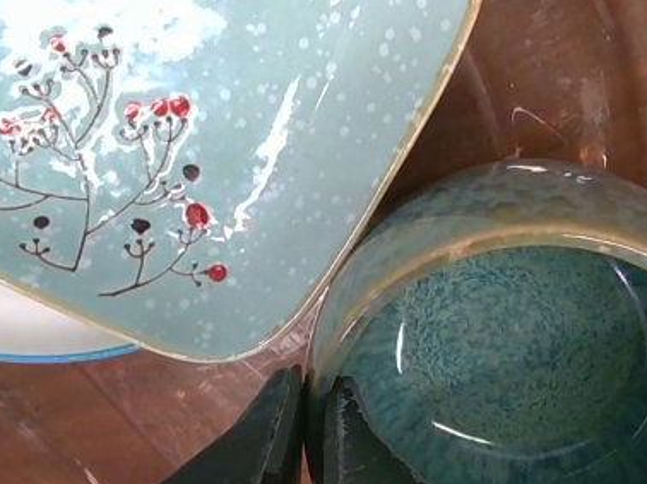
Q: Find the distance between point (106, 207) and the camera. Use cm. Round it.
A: I'd say 17 cm.
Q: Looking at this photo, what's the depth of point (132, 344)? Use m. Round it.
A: It's 0.18 m away.
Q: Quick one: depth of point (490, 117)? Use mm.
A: Maybe 214 mm.
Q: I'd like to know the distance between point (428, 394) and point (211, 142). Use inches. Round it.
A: The distance is about 4 in.
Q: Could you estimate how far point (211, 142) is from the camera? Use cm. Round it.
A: 17 cm.
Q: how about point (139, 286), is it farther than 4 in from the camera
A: yes
